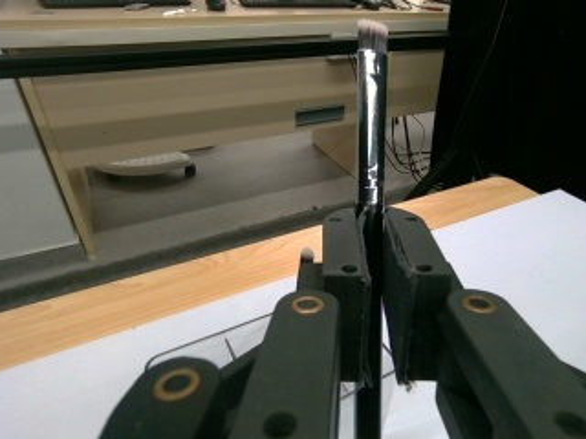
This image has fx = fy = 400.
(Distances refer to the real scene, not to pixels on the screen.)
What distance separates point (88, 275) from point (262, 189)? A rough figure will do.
30 inches
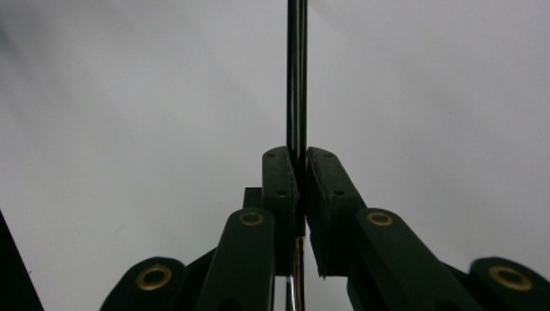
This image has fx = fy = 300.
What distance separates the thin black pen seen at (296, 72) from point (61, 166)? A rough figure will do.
9 inches
